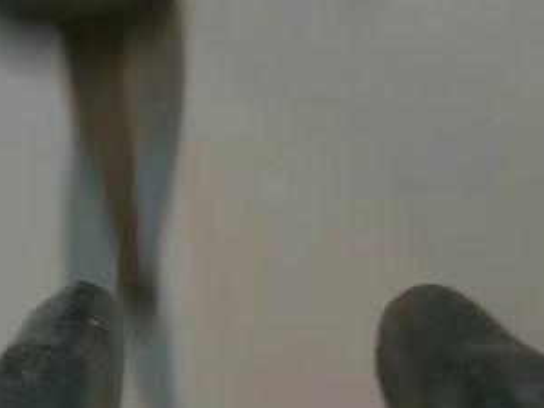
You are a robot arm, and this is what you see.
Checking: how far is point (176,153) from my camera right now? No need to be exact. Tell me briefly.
In camera coordinates, point (176,153) has a depth of 14 centimetres.
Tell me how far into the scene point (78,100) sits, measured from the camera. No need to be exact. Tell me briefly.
In this image, the depth of point (78,100) is roughly 14 centimetres.
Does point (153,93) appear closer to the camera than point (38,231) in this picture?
Yes
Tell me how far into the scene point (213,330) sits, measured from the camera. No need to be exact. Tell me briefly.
Seen from the camera, point (213,330) lies at a depth of 14 centimetres.
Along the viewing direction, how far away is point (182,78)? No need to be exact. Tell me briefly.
The camera is separated from point (182,78) by 13 centimetres.
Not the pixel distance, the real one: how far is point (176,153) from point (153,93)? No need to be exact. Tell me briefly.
The straight-line distance between point (176,153) and point (153,93) is 1 centimetre.
